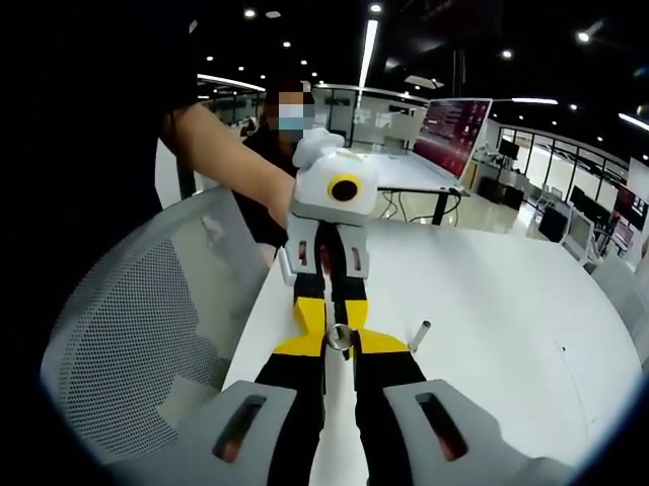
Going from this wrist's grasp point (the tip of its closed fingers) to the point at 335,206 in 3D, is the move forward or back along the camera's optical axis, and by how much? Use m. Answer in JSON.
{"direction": "forward", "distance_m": 0.067}

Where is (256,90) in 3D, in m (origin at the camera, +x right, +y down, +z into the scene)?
(-2.039, -3.868, 4.406)

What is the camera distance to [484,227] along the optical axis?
264.7cm

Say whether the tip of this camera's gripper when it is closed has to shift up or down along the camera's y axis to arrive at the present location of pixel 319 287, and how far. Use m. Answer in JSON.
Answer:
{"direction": "up", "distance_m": 0.020}

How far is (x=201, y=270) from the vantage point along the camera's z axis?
0.807ft

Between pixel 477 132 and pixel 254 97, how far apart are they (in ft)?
19.465

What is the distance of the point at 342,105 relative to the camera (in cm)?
497.6

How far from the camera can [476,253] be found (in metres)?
0.490

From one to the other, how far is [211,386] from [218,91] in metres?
6.407

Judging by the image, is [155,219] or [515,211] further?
[515,211]

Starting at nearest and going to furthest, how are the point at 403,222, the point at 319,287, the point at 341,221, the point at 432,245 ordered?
1. the point at 319,287
2. the point at 341,221
3. the point at 432,245
4. the point at 403,222

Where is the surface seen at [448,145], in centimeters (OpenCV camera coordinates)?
(31.5, -25.3, 48.8)

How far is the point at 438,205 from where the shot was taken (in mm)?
681

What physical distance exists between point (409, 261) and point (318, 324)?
335 millimetres

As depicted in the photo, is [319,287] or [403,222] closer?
[319,287]

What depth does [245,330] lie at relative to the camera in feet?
0.856

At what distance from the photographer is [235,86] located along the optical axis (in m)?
4.188

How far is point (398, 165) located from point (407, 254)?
0.281 m

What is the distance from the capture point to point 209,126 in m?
0.249

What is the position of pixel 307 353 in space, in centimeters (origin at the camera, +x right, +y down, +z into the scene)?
(-1.1, 5.1, 8.4)

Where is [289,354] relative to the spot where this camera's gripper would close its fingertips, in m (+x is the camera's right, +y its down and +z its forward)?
(-0.023, -0.011, -0.044)

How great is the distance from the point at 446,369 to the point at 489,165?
5180 mm

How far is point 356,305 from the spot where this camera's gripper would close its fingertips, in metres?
0.054

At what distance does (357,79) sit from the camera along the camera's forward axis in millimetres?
4446

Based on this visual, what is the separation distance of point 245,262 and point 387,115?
5.739 meters

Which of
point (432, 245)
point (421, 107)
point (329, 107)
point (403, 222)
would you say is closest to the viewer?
point (432, 245)

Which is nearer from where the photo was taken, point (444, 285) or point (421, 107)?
point (444, 285)
